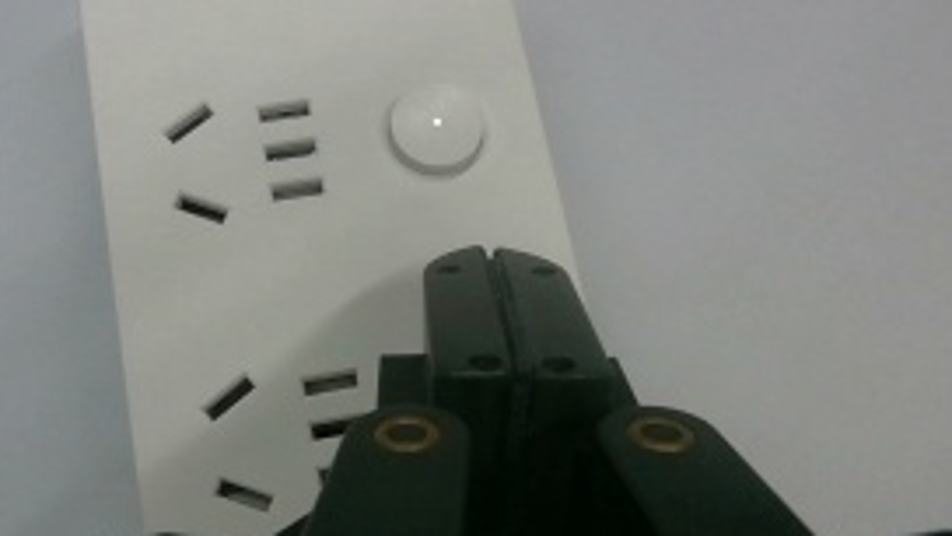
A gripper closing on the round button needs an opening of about 0.015 m.
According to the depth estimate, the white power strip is 0.117 m from the camera.
